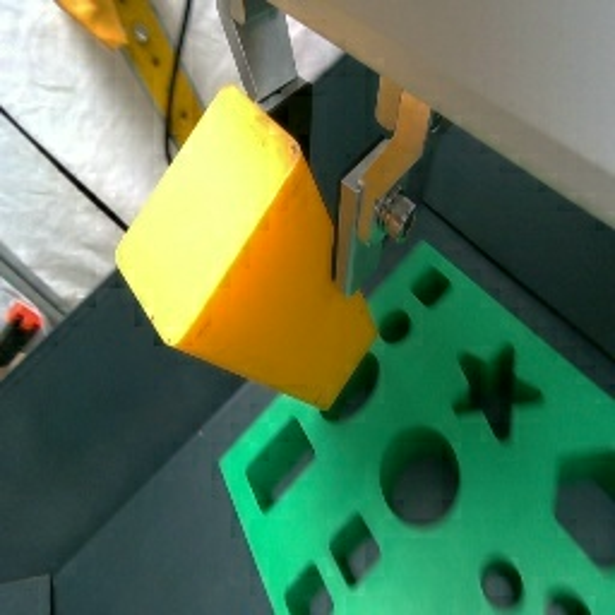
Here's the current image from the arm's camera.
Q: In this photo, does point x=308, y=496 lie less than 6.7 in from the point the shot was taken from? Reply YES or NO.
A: NO.
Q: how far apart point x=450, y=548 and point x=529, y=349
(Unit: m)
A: 0.117 m.
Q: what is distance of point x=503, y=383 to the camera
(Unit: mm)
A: 297 mm.
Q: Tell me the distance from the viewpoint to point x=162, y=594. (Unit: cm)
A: 33.4 cm.
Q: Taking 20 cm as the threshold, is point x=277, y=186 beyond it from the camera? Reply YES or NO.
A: NO.
